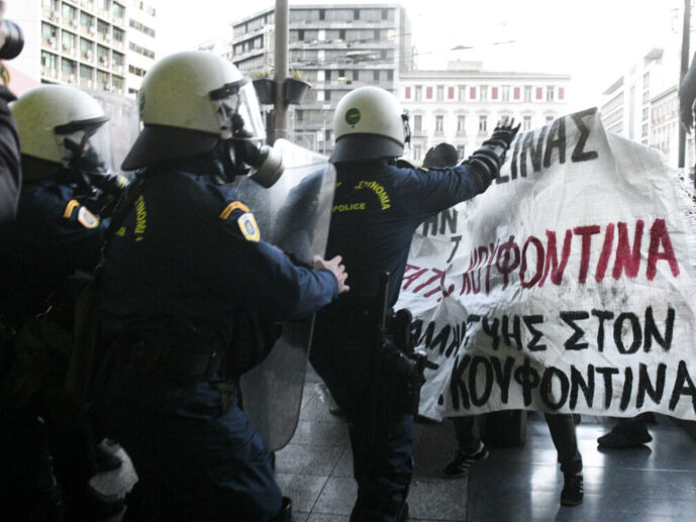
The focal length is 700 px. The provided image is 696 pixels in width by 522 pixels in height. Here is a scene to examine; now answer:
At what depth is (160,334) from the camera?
218cm

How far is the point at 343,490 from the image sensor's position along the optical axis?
160 inches

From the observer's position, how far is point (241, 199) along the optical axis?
10.1 feet

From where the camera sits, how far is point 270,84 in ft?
33.7

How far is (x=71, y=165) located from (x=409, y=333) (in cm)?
162

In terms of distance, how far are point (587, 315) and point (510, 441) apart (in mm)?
1537

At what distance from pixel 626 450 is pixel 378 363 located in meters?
2.39

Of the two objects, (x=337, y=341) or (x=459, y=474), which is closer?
(x=337, y=341)

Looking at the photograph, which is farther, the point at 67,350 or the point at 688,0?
the point at 688,0

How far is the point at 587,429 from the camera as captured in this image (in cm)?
496

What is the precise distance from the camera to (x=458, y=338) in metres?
3.94

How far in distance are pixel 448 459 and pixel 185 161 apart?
287 centimetres

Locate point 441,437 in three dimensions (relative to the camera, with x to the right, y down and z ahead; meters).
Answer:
(0.66, 1.24, 4.92)

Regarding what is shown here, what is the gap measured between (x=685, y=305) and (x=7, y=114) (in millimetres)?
2803

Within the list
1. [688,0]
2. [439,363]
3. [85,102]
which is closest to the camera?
[85,102]

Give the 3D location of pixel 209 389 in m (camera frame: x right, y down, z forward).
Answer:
(-0.42, 0.39, 2.22)

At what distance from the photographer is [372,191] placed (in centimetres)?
318

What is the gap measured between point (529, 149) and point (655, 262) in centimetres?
95

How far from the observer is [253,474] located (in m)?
2.20

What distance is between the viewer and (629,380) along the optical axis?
10.6 feet

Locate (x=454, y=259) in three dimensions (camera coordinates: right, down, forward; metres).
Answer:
(0.67, -0.01, 4.39)

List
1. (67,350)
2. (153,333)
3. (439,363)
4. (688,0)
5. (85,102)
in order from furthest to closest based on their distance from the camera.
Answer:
1. (688,0)
2. (439,363)
3. (85,102)
4. (67,350)
5. (153,333)
